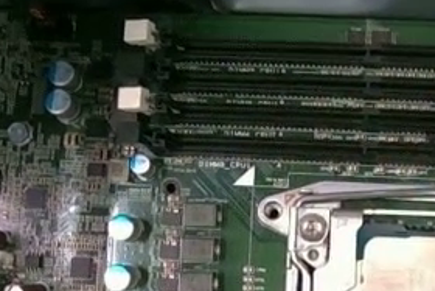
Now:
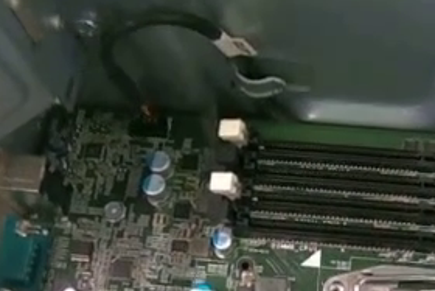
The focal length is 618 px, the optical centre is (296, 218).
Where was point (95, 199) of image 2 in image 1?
out of view
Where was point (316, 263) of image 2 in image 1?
[249, 182]
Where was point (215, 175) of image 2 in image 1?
[122, 90]
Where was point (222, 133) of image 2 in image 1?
[128, 37]
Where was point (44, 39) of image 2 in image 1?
out of view
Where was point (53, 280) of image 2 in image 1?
out of view
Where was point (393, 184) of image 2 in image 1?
[336, 85]
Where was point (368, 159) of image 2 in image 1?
[307, 55]
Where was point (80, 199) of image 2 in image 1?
out of view
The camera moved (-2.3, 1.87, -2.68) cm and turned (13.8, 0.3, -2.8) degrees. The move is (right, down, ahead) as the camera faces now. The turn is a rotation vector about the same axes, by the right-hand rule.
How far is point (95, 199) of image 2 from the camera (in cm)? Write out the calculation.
In image 1: out of view, so can't triangulate
Depth ~ 22.7 cm
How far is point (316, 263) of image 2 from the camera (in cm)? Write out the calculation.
In image 1: (249, 182)
Lens distortion: small
Without the rotation = (249, 182) rotated by (-13.8, -0.3, 2.8) degrees = (243, 330)
Parallax in x = 243 - 316 = -73 px
Pixels from centre = 243 - 296 = -53 px
Depth = (focal length * move right - pixels from centre * move ahead) / parallax = (618 * (-2.3) - (-53) * (-2.68)) / (-73) = (-1421.4 - 142.04) / (-73) = -1563.44 / (-73) = 21.4 cm
